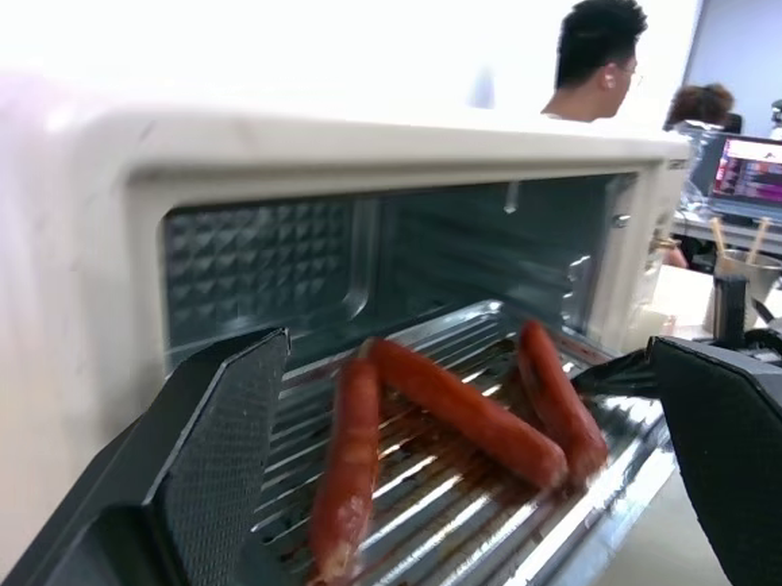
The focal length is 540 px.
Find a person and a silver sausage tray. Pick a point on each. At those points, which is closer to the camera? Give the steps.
Person: at (601, 51), depth: about 114.3 cm
Silver sausage tray: at (445, 529), depth: about 18.6 cm
Compare the depths: 18.6 < 114.3
Answer: silver sausage tray
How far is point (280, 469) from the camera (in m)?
0.210
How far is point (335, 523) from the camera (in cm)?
17.2
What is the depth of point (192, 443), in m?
0.064
